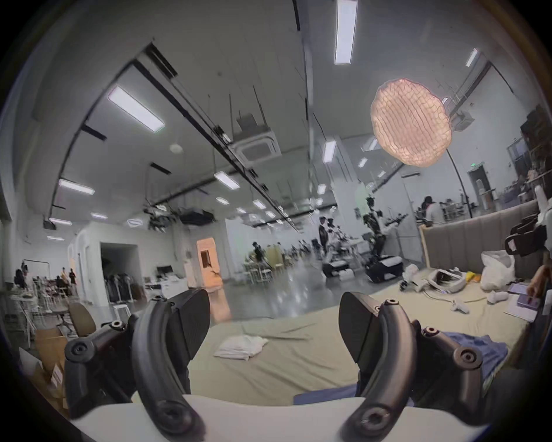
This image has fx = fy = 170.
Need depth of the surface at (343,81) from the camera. Depth: 3.60 m.
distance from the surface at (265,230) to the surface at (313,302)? ~5.71 m
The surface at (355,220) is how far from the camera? It's about 5.98 m away.
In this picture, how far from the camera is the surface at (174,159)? The depth is 5.58 m.
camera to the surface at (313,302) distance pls Somewhere near 2.61 m.
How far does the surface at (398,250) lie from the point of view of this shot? 3.19 m from the camera.
